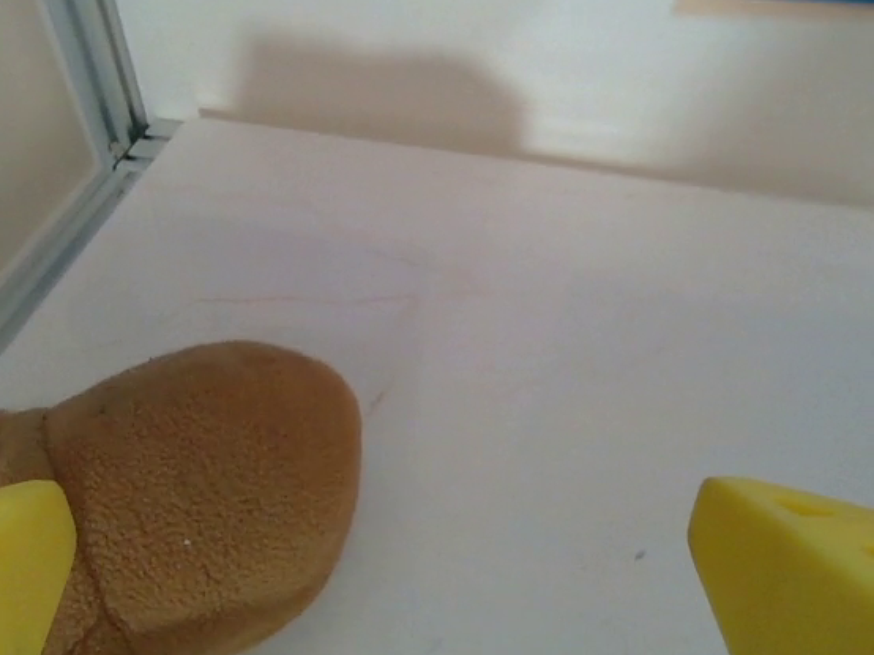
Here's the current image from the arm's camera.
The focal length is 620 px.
Left or right of the gripper: the brown plush toy?
=> left
Distance the end effector must still advance to draw level with the brown plush toy?
=> 7.0 centimeters
